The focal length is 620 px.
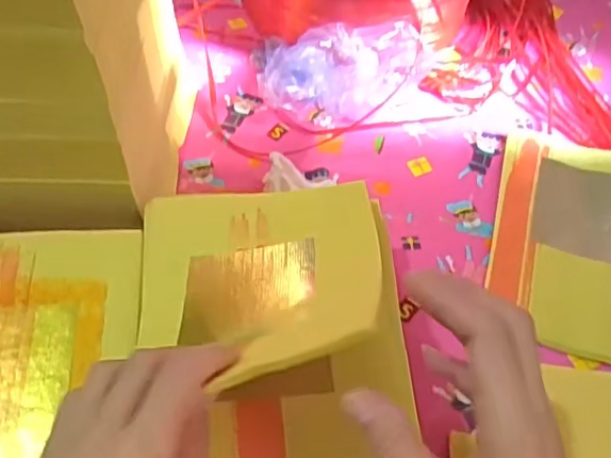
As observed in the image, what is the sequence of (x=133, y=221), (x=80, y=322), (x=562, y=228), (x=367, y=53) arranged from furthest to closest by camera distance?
(x=367, y=53) > (x=562, y=228) > (x=133, y=221) > (x=80, y=322)

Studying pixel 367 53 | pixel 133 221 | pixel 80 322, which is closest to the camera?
pixel 80 322

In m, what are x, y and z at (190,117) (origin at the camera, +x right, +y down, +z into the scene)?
(-0.116, -0.112, 0.623)

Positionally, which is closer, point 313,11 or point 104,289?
point 104,289

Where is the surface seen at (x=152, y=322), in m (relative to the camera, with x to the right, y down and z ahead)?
(-0.099, 0.060, 0.401)

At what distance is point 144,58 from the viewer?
0.50 meters

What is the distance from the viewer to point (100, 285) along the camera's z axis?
42.6cm

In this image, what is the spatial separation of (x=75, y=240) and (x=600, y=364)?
41.0 centimetres

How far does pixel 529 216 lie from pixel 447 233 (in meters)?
0.08

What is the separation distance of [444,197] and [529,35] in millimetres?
273

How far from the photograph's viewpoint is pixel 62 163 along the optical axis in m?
0.44

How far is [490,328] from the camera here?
0.26m

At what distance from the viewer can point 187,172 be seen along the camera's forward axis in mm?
583

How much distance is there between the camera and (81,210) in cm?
47.2

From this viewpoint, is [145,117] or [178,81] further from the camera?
[178,81]

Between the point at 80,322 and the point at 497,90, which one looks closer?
the point at 80,322

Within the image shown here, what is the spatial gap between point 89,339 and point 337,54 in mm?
375

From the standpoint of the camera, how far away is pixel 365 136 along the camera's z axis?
62.4 cm

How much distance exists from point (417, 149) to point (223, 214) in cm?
24.6

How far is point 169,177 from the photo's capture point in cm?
55.8

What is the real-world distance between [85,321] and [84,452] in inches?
6.41

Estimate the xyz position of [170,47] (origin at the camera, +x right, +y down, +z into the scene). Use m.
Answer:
(-0.130, -0.176, 0.602)

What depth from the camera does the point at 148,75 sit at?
0.51 m
